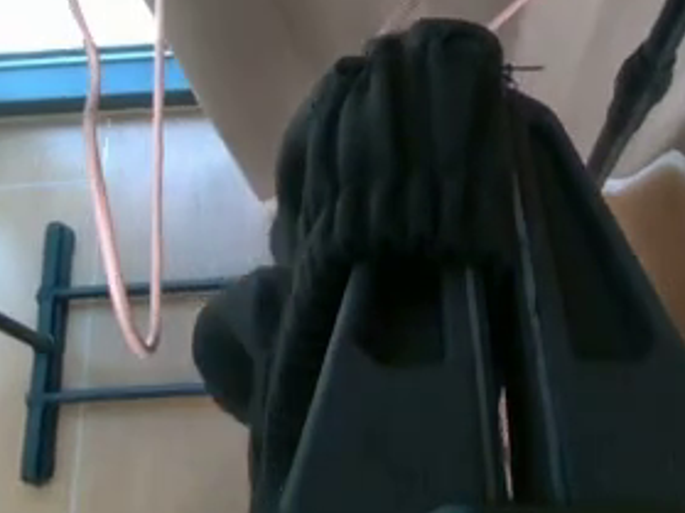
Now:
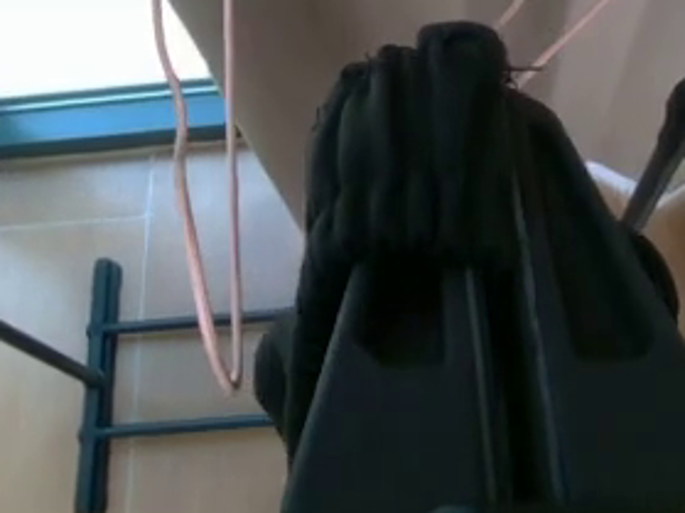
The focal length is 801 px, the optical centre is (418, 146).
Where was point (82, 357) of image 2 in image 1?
[31, 322]
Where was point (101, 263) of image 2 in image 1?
[54, 227]
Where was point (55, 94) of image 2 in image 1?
[8, 54]
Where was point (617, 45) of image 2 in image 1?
[577, 21]
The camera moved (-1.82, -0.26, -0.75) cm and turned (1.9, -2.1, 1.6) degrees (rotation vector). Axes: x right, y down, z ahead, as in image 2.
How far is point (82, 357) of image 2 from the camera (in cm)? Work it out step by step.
Match in image 1: (31, 322)
Lens distortion: small
Without the rotation = (31, 322) rotated by (-1.9, 2.1, -1.6) degrees = (69, 357)
Shift in x = 69 - 82 = -13 px
Pixels from centre = 69 - 418 = -349 px
Depth = (focal length * move right - pixels from centre * move ahead) / shift = (801 * (-1.82) - (-349) * (-0.75)) / (-13) = (-1457.82 - 261.75) / (-13) = -1719.57 / (-13) = 132.3 cm
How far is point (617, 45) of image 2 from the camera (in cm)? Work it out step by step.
Match in image 1: (577, 21)
Lens distortion: small
Without the rotation = (577, 21) rotated by (-1.9, 2.1, -1.6) degrees = (604, 42)
Shift in x = 604 - 617 = -13 px
Pixels from centre = 604 - 418 = 186 px
Depth = (focal length * move right - pixels from centre * move ahead) / shift = (801 * (-1.82) - 186 * (-0.75)) / (-13) = (-1457.82 - (-139.5)) / (-13) = -1318.32 / (-13) = 101.4 cm
